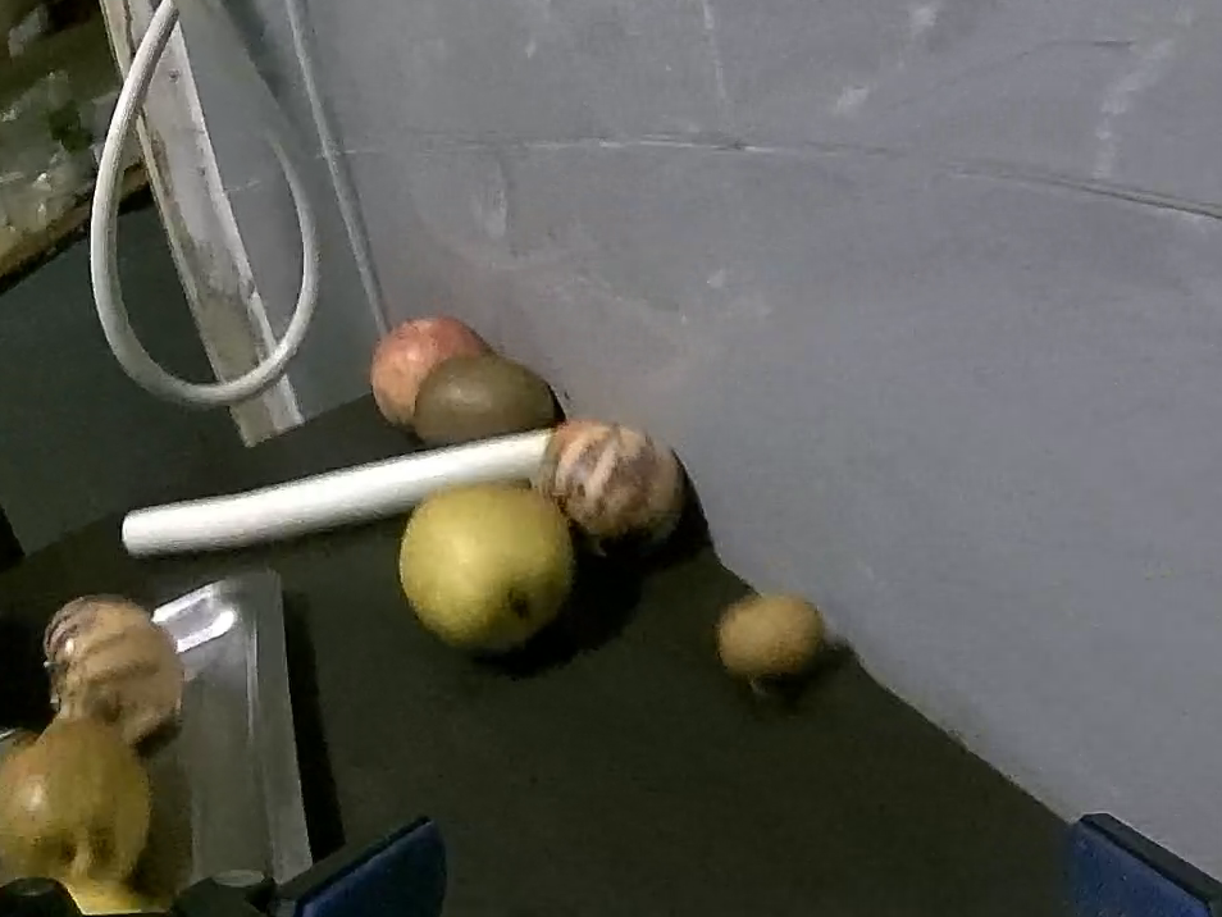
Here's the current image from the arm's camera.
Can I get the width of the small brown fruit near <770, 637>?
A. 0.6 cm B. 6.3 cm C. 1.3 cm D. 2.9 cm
D. 2.9 cm
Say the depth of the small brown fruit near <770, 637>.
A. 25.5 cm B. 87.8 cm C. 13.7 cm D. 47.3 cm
A. 25.5 cm
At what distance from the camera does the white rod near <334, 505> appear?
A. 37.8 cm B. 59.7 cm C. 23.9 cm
A. 37.8 cm
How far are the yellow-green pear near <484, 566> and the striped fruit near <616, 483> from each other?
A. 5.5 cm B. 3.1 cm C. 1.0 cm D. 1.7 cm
A. 5.5 cm
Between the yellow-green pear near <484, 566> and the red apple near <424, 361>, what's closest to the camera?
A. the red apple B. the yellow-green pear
B. the yellow-green pear
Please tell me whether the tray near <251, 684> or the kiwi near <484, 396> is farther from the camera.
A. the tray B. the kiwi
B. the kiwi
